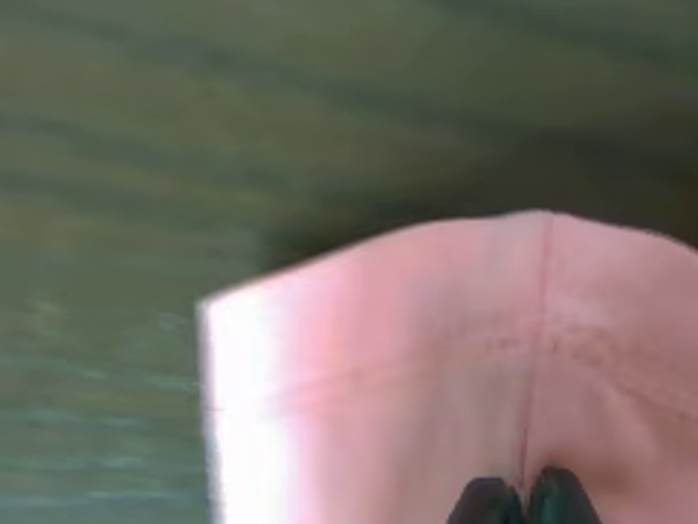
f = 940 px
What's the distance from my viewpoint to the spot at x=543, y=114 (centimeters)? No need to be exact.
~16 centimetres
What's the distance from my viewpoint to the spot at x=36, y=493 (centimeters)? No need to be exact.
~16 centimetres
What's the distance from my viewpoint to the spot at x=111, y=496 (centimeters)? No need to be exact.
~16 centimetres
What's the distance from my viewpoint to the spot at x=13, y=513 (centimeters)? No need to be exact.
~16 centimetres
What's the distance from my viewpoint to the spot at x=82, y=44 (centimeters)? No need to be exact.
~17 centimetres
